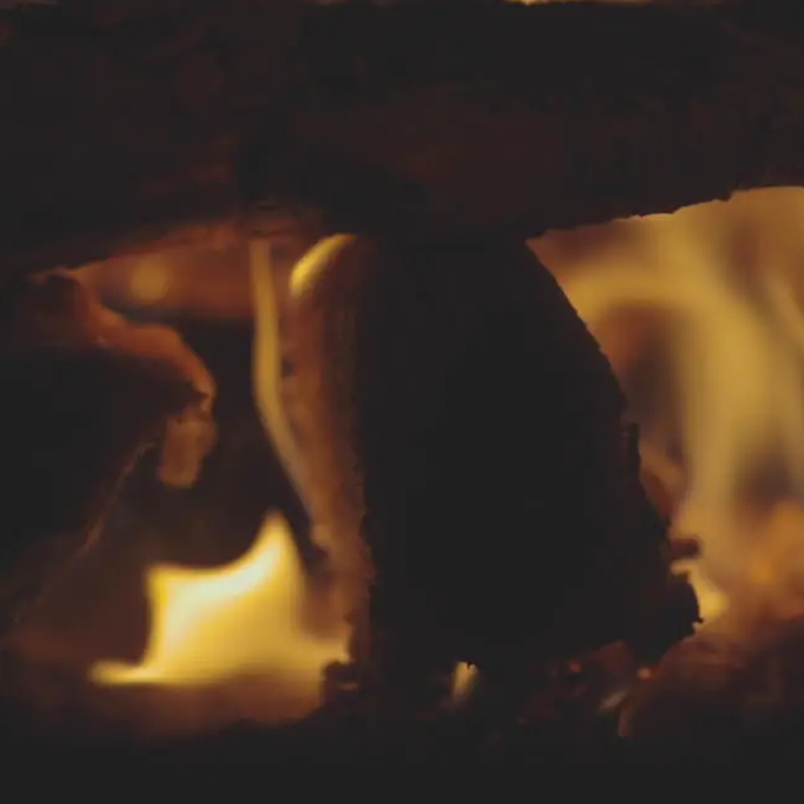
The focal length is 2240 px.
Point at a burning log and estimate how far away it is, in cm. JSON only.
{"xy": [474, 466], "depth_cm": 66.8}
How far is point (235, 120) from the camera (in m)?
0.631
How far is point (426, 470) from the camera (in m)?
0.670
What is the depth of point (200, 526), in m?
0.812
